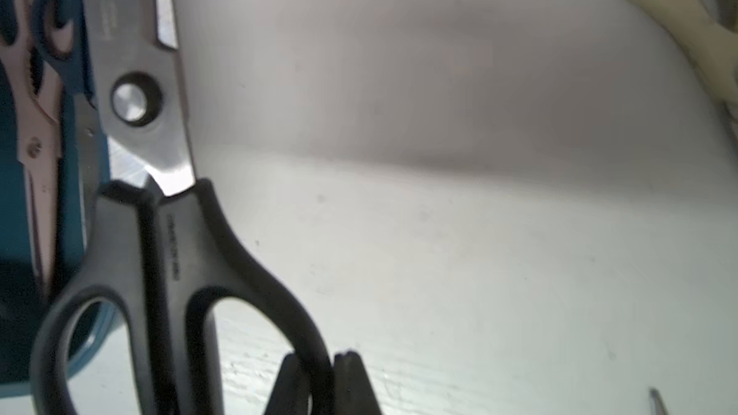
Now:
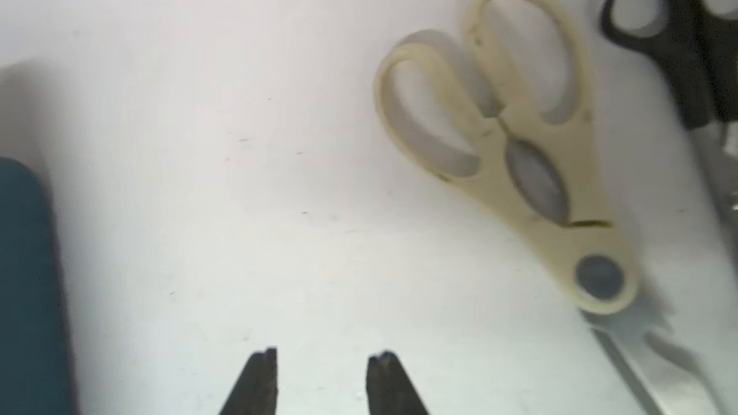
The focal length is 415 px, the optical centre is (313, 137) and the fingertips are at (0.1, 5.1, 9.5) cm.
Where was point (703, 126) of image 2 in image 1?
out of view
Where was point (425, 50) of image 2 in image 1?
out of view
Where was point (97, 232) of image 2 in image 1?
[212, 0]
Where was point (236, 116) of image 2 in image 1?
out of view
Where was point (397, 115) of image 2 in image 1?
out of view
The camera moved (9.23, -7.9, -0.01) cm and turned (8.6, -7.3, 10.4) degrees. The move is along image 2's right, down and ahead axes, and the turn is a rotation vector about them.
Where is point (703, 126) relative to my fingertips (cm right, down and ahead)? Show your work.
Match in image 1: out of view, so can't triangulate
Depth by eye: about 14.7 cm
Right of the camera = (x - centre x) * depth / focal length = (703 - 313) * 14.7 / 415 = 13.8 cm
Down from the camera = (y - centre y) * depth / focal length = (126 - 137) * 14.7 / 415 = -0.4 cm
Offset = (right, down, depth) - fingertips = (13.8, -0.4, 14.7) - (0.1, 5.1, 9.5) = (13.7, -5.5, 5.2) cm
If I closed now, would that point be between the fingertips? no
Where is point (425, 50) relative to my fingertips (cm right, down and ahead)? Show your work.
Match in image 1: out of view, so can't triangulate
Depth by eye: about 18.4 cm
Right of the camera: about 5.0 cm
Down from the camera: about -3.6 cm
Offset = (right, down, depth) - fingertips = (5.0, -3.6, 18.4) - (0.1, 5.1, 9.5) = (4.9, -8.7, 8.9) cm
If I closed now, would that point be between the fingertips? no
